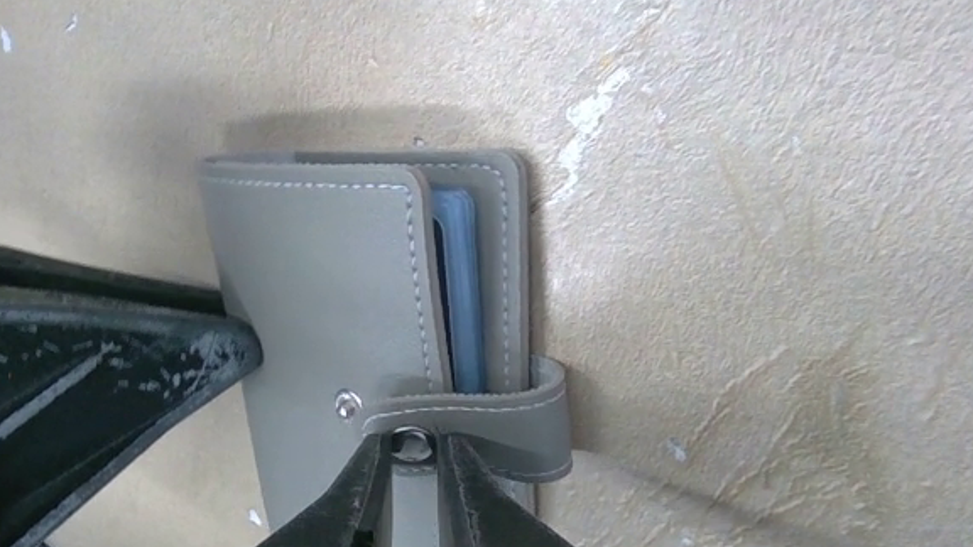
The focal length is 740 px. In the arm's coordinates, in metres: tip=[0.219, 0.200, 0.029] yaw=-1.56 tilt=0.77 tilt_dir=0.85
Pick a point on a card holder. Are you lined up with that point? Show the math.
Card holder: pixel (320, 216)
Where the gripper would land if lowered straight down: (416, 444)
Offset right in the picture ~ -0.025 m
Offset up in the picture ~ 0.043 m
Picture right, in the arm's axes = (cos(yaw), sin(yaw)) = (cos(-1.56), sin(-1.56)) = (0.011, -1.000)
Picture up, in the arm's axes = (-sin(yaw), cos(yaw)) = (1.000, 0.011)
Move = offset right * picture right + offset up * picture up = -0.025 * (0.011, -1.000) + 0.043 * (1.000, 0.011) = (0.043, 0.025) m
Target = tip + move = (0.219, 0.200) + (0.043, 0.025) = (0.262, 0.225) m
Length of the move = sqrt(0.043**2 + 0.025**2) = 0.050 m
Lined up (within 0.02 m)? 0.050 >= 0.02, so no
